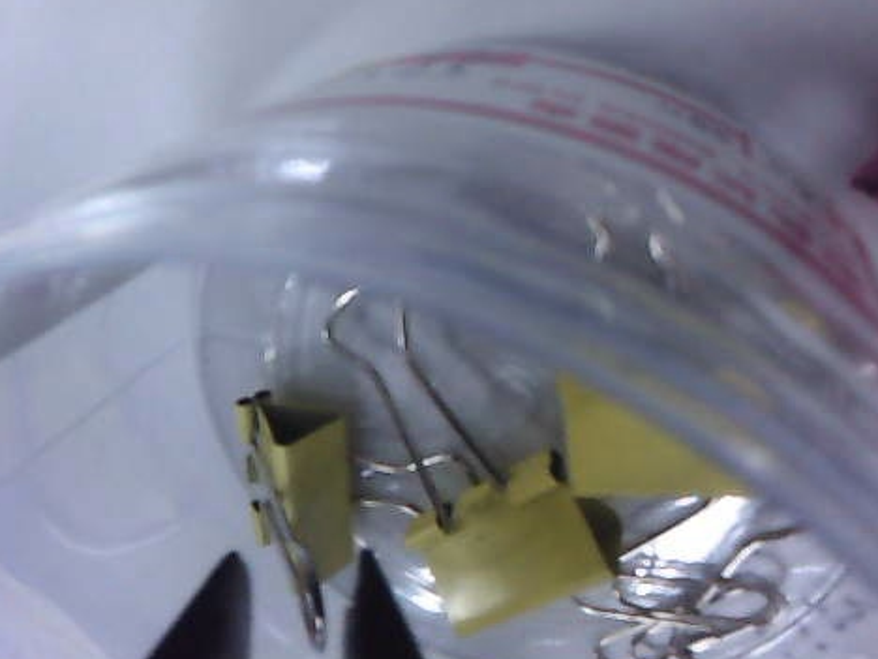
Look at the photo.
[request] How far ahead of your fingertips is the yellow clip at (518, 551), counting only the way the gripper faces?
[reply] 0.015 m
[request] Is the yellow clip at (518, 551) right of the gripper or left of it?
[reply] right
